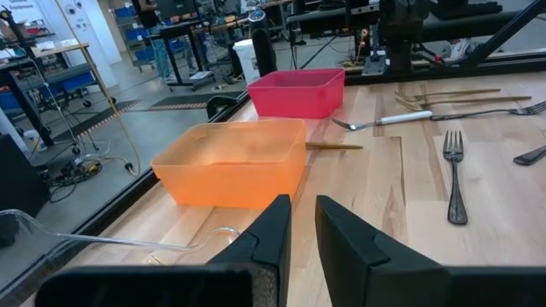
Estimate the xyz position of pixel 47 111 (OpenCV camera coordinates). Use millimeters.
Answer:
(-2683, -497, 3402)

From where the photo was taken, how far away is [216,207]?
36.8cm

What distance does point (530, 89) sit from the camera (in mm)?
498

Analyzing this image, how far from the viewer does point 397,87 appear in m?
0.630

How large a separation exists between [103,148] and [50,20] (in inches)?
108.29

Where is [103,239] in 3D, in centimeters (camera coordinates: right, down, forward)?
(-20.8, 10.6, 34.8)

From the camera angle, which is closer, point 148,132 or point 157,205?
point 157,205

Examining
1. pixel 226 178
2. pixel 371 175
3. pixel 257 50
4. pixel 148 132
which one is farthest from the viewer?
pixel 148 132

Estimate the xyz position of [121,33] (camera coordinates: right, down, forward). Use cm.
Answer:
(-293.5, -232.4, 554.1)

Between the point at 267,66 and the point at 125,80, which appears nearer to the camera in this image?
the point at 267,66

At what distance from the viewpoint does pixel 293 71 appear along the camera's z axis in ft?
2.188

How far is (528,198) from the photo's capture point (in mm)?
279

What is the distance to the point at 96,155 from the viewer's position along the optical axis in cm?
293.5

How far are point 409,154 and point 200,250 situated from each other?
29.8cm

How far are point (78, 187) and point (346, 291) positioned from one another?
290.5 cm

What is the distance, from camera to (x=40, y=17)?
4.238m

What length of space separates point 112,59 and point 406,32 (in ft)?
19.613

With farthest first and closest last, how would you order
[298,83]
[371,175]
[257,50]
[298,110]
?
[257,50] > [298,83] > [298,110] > [371,175]

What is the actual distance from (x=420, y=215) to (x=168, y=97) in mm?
4681

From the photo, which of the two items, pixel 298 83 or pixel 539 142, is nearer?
pixel 539 142

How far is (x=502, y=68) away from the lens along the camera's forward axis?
22.92 inches

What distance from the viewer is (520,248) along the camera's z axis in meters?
0.235

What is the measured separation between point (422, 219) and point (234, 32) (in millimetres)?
5271
